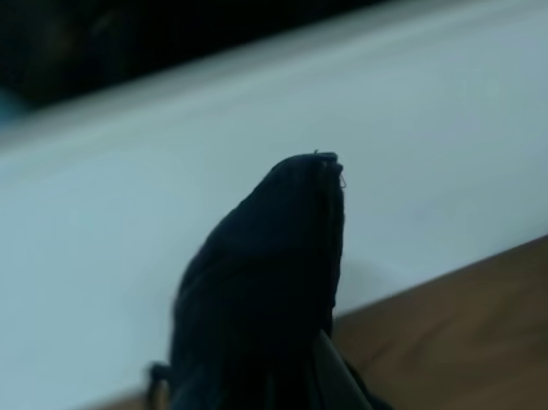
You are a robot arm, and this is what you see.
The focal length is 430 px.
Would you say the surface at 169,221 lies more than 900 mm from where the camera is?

No

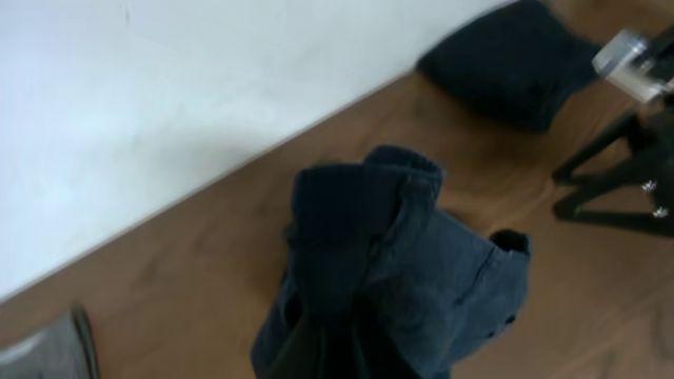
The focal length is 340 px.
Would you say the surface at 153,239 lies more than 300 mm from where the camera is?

Yes

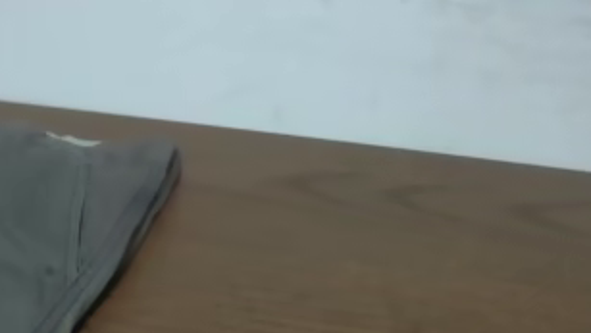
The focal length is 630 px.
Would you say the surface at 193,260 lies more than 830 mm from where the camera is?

No

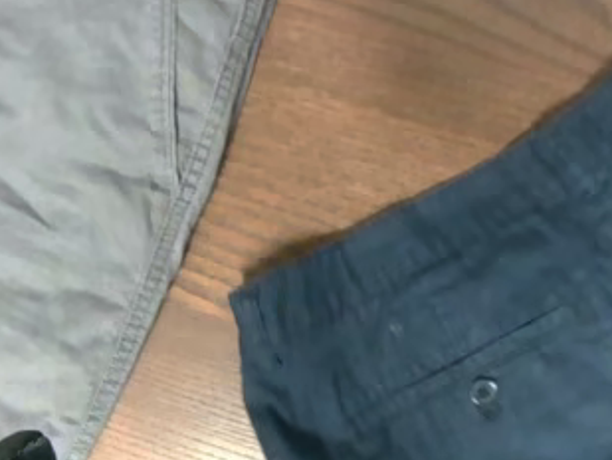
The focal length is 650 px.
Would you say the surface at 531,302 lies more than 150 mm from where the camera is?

Yes

